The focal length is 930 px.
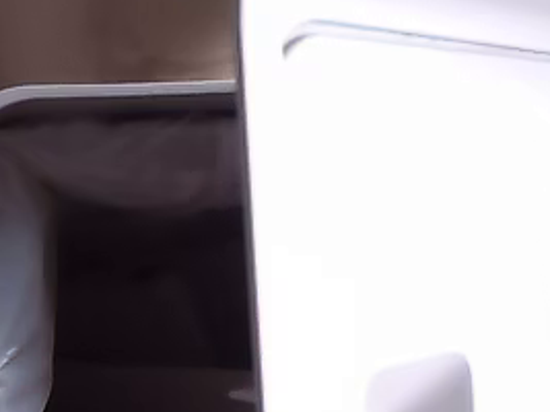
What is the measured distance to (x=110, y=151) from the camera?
275 mm

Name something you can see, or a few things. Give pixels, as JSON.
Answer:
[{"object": "lid", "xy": [503, 229]}]

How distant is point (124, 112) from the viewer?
26.9cm

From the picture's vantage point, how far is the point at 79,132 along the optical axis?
0.267m

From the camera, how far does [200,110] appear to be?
0.277 meters
